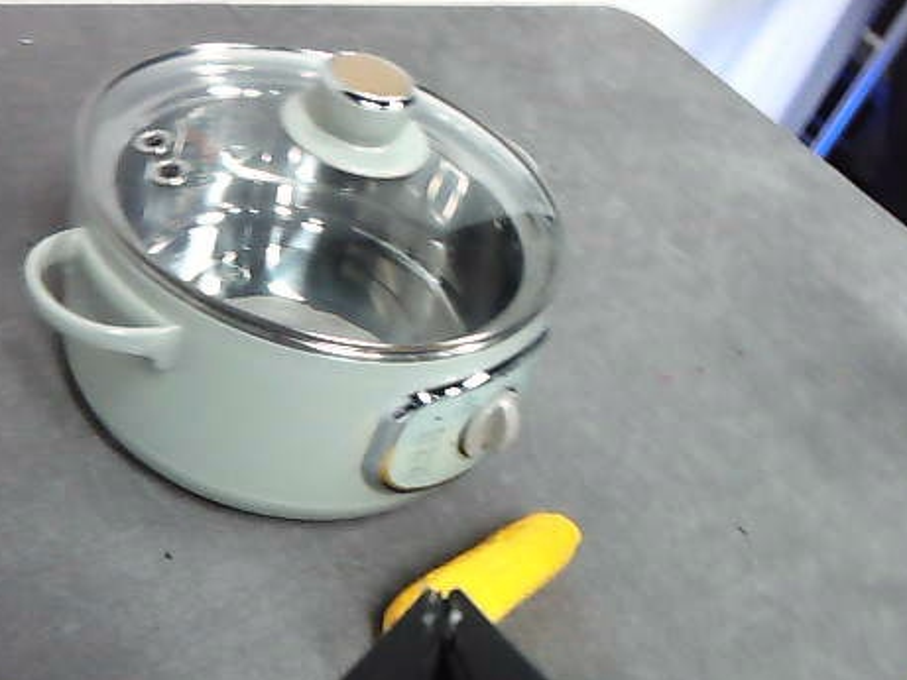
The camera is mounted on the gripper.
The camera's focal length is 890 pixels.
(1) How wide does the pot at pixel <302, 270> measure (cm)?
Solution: 21.3 cm.
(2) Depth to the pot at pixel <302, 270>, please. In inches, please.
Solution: 21.9 in.
